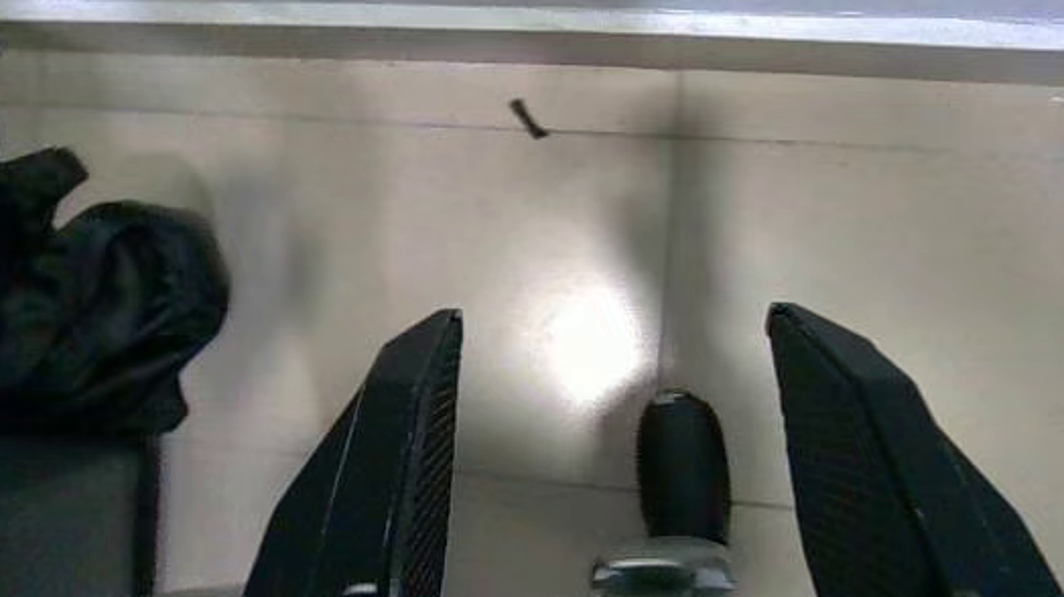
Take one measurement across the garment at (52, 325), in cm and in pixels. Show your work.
Actual span ≈ 24.4 cm
Endpoints: (52, 151), (52, 429)
Span in the image = 429 - 151 = 278 px
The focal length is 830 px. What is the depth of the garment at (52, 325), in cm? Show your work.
Depth = focal length · actual span / span in the image = 830 · 24.4 / 278 = 72.8 cm
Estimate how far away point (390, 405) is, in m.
0.086
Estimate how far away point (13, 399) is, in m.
0.658
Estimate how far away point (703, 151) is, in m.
0.669
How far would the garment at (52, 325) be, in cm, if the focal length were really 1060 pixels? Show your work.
Depth = focal length · actual span / span in the image = 1060 · 24.4 / 278 = 93.0 cm
